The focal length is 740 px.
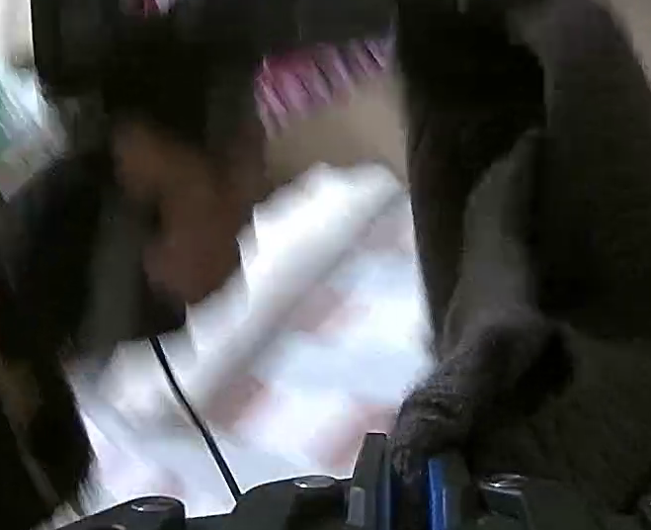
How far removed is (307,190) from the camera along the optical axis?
2.833 ft

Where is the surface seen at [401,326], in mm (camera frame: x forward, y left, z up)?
(587, -60, -49)

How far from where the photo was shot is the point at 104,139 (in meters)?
0.221

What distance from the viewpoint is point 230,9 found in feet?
0.631

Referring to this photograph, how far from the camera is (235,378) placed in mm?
727

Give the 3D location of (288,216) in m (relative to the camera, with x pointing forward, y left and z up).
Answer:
(0.846, 0.042, 0.056)

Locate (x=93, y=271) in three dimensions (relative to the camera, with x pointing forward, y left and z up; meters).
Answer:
(0.232, 0.076, -0.002)

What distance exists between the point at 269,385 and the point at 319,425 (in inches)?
5.90

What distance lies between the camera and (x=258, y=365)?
74.6cm

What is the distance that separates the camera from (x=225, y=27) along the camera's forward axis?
0.640 ft

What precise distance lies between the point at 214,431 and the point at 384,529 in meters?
0.641

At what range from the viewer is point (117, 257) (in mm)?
232

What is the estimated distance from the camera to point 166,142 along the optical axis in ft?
0.733

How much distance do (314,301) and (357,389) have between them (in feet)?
0.711

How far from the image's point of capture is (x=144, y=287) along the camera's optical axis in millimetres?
238
